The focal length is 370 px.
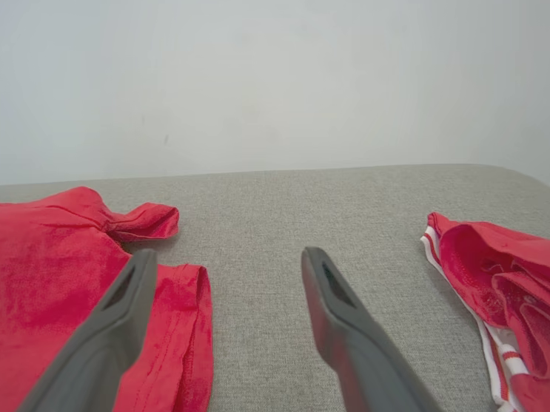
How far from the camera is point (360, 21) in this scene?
1.890 ft

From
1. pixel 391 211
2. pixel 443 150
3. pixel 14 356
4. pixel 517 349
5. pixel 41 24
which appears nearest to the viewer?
pixel 14 356

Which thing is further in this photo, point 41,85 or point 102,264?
point 41,85

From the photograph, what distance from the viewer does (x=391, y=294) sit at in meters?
0.25

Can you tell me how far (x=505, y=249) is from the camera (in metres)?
0.21

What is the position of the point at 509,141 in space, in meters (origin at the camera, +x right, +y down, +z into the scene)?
(0.404, -0.109, 0.671)

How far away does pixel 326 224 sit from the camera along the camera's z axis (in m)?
0.33

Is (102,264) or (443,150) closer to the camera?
(102,264)

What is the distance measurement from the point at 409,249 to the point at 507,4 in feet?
1.59

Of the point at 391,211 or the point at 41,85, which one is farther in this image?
the point at 41,85

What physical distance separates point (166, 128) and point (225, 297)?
45.4 cm

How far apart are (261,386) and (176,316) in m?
0.07

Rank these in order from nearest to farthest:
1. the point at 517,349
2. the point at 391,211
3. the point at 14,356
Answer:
1. the point at 14,356
2. the point at 517,349
3. the point at 391,211

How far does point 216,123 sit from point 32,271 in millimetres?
458

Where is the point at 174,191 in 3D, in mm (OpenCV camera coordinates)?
(-115, -16, 406)

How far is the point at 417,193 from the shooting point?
1.306 feet

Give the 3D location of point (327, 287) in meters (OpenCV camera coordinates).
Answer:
(0.013, 0.021, 0.092)

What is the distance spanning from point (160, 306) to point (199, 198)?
175mm

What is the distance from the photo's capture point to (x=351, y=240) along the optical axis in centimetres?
30.8

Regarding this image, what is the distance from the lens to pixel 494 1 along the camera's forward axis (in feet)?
1.89

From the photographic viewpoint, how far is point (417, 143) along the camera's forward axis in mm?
662

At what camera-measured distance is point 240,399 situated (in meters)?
0.18

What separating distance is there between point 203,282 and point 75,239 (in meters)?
0.09
